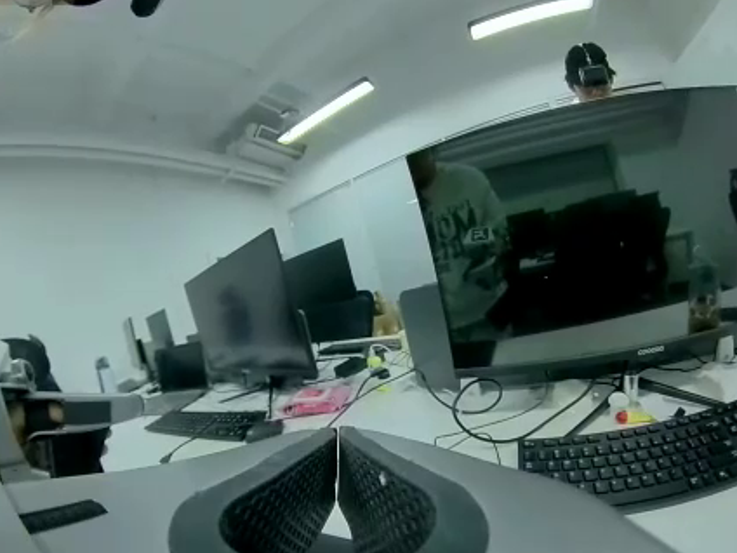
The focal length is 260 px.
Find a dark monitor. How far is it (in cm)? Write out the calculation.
Position in the image: (252, 333)
Endpoints: (229, 256), (265, 375)
Span in the image = sqrt((265 - 229)^2 + (375 - 256)^2) = 124 px
Actual span ≈ 35.8 cm
Depth = focal length * actual span / span in the image = 260 * 35.8 / 124 = 75.1 cm
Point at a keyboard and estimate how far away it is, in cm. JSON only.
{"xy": [207, 426], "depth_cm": 63.0}
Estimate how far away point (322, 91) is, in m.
2.745
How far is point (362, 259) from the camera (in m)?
3.227
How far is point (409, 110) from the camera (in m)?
2.533
